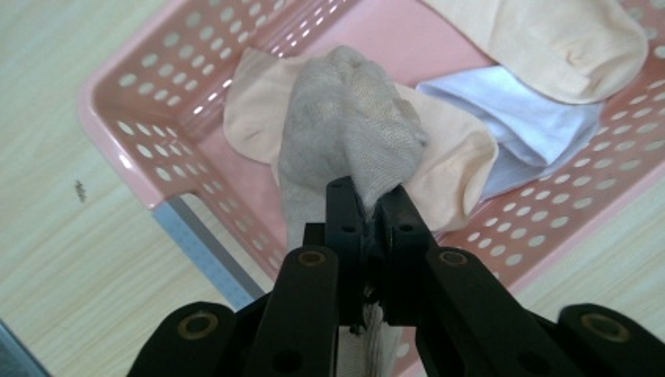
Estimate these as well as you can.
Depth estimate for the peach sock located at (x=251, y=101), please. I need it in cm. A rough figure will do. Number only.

23

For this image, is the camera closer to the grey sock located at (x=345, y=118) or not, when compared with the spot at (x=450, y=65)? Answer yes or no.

Yes

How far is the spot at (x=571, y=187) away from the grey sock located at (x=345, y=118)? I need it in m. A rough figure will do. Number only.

0.15

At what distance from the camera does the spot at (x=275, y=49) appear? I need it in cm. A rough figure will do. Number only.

23

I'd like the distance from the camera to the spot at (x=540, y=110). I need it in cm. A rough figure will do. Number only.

22

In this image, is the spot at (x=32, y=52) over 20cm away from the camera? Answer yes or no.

Yes

